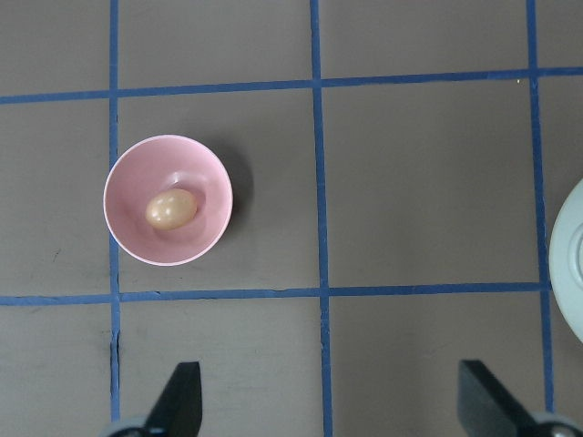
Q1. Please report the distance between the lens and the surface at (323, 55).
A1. 48.6 centimeters.

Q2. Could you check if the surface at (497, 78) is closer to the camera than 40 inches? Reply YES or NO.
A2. YES.

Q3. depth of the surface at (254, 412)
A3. 47.1 centimeters.

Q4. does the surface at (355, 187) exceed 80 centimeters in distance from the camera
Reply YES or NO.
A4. NO.

